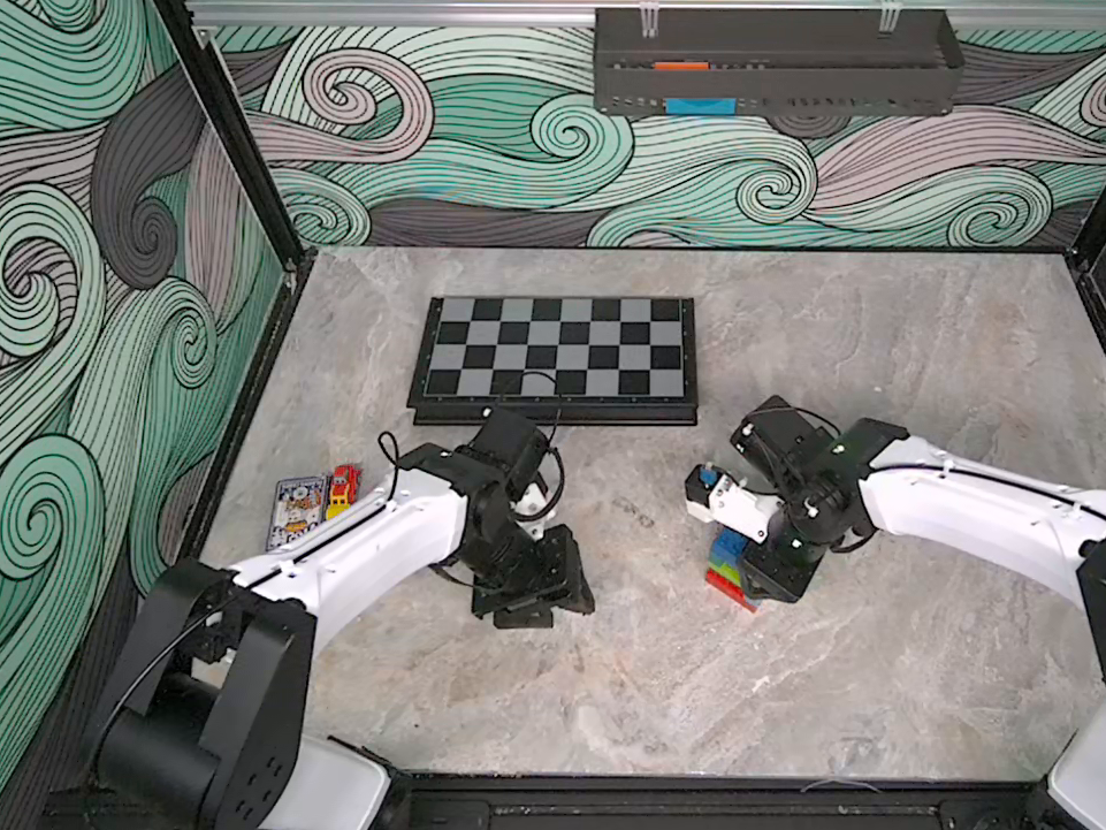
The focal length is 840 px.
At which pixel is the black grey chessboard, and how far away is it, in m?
(589, 360), 1.062 m
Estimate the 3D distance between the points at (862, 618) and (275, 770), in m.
0.614
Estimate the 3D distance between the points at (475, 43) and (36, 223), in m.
0.507
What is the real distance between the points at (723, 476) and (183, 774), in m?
0.496
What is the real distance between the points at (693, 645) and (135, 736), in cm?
54.8
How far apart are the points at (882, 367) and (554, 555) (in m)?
0.537
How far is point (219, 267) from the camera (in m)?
1.090
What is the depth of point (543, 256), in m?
1.236
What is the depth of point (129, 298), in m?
0.900
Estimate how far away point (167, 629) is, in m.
0.446
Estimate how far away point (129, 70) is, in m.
0.904
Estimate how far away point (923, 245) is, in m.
1.272
